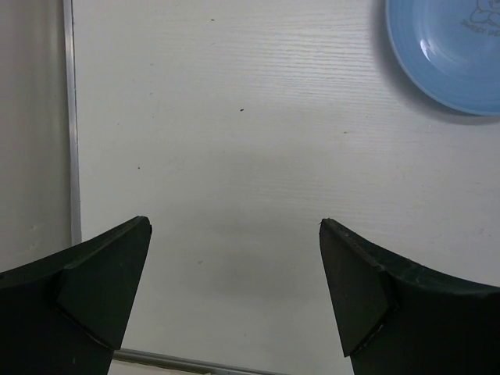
Ignoring sideways offset, the blue plate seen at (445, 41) is ahead of the fingertips along the tool axis by 21 centimetres.
In the photo, the blue plate is found to the right of the gripper.
